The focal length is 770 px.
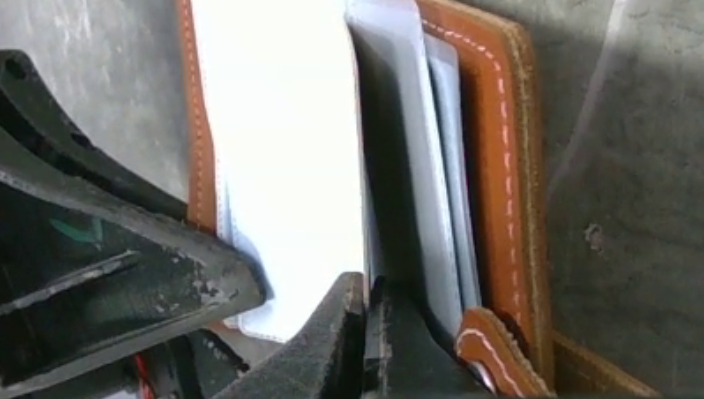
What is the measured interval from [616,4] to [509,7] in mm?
22

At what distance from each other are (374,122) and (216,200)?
70 mm

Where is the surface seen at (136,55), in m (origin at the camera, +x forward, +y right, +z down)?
(0.316, -0.086, -0.058)

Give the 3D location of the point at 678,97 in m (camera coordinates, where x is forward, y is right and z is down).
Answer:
(0.102, 0.045, -0.014)

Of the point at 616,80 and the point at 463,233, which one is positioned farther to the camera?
the point at 463,233

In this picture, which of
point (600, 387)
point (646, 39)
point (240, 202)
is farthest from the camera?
point (240, 202)

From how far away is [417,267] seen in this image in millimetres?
153

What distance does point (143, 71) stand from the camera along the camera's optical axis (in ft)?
1.025

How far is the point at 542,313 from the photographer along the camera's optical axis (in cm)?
12.9

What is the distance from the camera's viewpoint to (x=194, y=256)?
0.209 meters

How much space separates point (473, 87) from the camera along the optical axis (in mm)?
128

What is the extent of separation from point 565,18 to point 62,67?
385mm

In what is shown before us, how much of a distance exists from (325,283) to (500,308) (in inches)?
2.57

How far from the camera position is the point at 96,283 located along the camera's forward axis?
0.219m

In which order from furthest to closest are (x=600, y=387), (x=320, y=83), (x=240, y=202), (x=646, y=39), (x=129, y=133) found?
(x=129, y=133)
(x=240, y=202)
(x=320, y=83)
(x=600, y=387)
(x=646, y=39)

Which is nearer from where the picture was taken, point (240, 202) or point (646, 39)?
point (646, 39)

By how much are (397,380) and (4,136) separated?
0.176 m

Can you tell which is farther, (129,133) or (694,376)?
(129,133)

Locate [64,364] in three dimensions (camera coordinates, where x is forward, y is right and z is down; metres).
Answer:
(0.220, -0.080, 0.046)

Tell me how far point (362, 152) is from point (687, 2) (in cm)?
7.8

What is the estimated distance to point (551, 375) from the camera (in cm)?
13.2

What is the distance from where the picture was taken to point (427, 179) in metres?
0.142

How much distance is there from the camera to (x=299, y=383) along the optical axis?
0.092 m
